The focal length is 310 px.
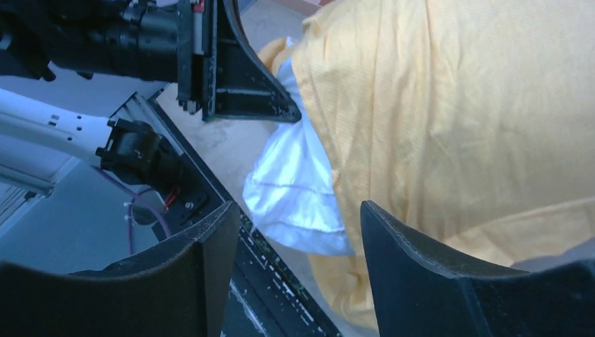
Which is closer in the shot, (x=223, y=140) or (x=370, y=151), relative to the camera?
(x=370, y=151)

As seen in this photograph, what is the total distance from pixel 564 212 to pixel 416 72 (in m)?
0.14

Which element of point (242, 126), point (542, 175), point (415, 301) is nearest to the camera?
point (415, 301)

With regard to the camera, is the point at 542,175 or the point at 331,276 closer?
the point at 542,175

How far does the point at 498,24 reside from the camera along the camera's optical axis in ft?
0.67

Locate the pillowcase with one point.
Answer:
[457, 119]

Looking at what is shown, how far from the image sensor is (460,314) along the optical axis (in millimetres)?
56

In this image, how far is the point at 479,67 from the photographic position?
20.5 cm

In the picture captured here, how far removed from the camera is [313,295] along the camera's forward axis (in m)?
0.41

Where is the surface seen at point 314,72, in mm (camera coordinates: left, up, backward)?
(-13, 73, -237)

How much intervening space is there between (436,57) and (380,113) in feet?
0.17

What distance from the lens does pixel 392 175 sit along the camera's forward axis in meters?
0.23

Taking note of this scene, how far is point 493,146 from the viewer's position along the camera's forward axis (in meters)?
0.21

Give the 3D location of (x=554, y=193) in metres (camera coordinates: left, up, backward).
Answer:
(-0.177, -0.017, -0.207)

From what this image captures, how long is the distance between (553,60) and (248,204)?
0.24m

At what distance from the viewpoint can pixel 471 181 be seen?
0.712 feet

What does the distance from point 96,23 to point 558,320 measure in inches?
11.48

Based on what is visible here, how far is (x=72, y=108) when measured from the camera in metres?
0.67
